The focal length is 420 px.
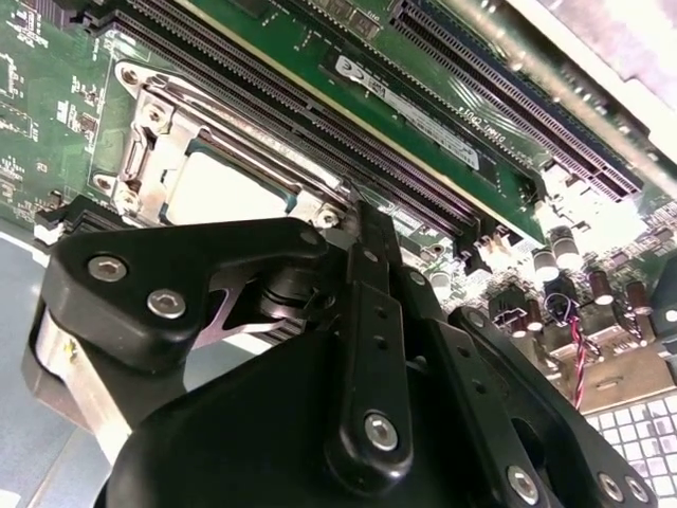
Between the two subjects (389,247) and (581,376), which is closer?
(389,247)

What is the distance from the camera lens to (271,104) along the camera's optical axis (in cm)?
13.1

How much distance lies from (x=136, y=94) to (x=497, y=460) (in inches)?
5.68

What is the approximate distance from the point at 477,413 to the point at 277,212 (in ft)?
0.351

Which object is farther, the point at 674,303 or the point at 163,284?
the point at 674,303

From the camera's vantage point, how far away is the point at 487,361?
105mm

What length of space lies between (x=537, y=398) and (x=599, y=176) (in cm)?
7.0

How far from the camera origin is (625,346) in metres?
0.166

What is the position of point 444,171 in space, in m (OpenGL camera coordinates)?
(0.027, 0.020, -0.106)

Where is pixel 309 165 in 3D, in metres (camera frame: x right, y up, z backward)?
(-0.010, 0.030, -0.147)

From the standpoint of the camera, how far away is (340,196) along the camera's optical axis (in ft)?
0.503

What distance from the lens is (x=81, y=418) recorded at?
0.075m

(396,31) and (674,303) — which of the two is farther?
(674,303)

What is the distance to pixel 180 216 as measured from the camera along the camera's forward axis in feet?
0.549

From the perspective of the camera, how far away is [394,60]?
0.386ft

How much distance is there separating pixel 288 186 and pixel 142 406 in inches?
3.97

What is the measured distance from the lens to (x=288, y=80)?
0.123m

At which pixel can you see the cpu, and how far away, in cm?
(226, 191), 15.4 cm
